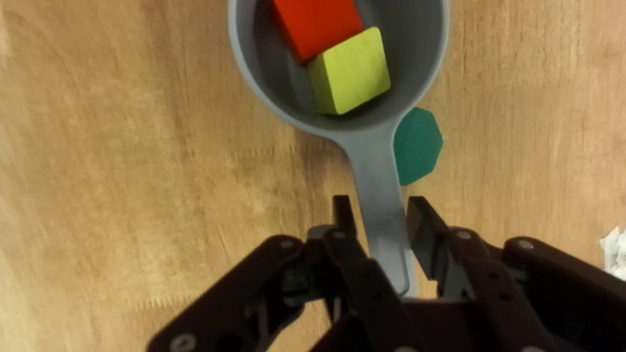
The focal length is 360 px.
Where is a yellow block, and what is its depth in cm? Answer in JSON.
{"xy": [348, 74], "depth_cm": 15.8}
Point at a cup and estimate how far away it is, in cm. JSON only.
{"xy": [412, 21], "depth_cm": 16.3}
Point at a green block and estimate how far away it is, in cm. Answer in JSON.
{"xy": [418, 140], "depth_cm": 16.5}
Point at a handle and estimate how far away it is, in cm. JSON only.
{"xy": [368, 145], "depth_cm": 14.6}
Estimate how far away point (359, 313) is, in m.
0.08
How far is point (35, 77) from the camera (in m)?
0.18
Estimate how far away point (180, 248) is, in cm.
20.5
